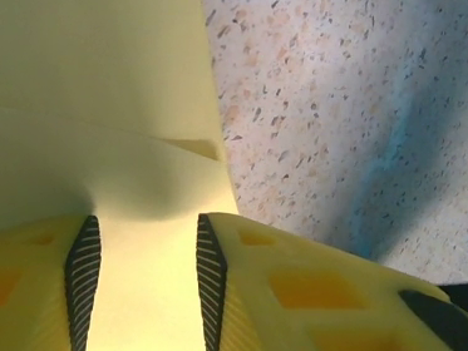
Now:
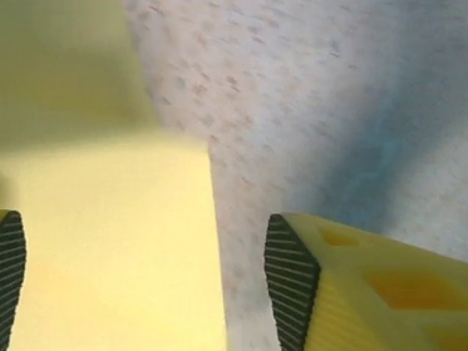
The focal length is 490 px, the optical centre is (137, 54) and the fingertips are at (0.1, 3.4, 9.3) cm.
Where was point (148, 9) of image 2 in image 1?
[229, 23]
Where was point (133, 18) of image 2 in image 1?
[212, 35]
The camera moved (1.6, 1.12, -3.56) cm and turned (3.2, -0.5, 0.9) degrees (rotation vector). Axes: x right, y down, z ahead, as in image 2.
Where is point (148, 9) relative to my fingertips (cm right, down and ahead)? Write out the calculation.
Same point in image 1: (229, 23)
Lens distortion: small
With the camera's turn undone = (229, 23) rotated by (-3.2, 0.5, -0.9) degrees = (233, 49)
Disparity in x = 233 - 148 = 85 px
Pixels from centre = 233 - 137 = 96 px
Depth = (focal length * move right - pixels from centre * move ahead) / disparity = (490 * 1.6 - 96 * (-3.56)) / 85 = (784 - (-341.76)) / 85 = 1125.76 / 85 = 13.2 cm
Right of the camera = (x - centre x) * depth / focal length = (148 - 137) * 13.2 / 490 = 0.3 cm
Down from the camera = (y - centre y) * depth / focal length = (9 - 54) * 13.2 / 490 = -1.2 cm
Offset = (right, down, depth) - fingertips = (0.3, -1.2, 13.2) - (0.1, 3.4, 9.3) = (0.2, -4.6, 3.9) cm
Between the fingers? no
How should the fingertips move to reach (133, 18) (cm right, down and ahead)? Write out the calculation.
Same point in image 1: (212, 35)
Lens distortion: small
With the camera's turn undone = (212, 35) rotated by (-3.2, 0.5, -0.9) degrees = (216, 61)
Disparity in x = 216 - 133 = 83 px
Pixels from centre = 216 - 137 = 79 px
Depth = (focal length * move right - pixels from centre * move ahead) / disparity = (490 * 1.6 - 79 * (-3.56)) / 83 = (784 - (-281.24)) / 83 = 1065.24 / 83 = 12.8 cm
Right of the camera = (x - centre x) * depth / focal length = (133 - 137) * 12.8 / 490 = -0.1 cm
Down from the camera = (y - centre y) * depth / focal length = (18 - 54) * 12.8 / 490 = -0.9 cm
Offset = (right, down, depth) - fingertips = (-0.1, -0.9, 12.8) - (0.1, 3.4, 9.3) = (-0.2, -4.3, 3.5) cm
Between the fingers? no
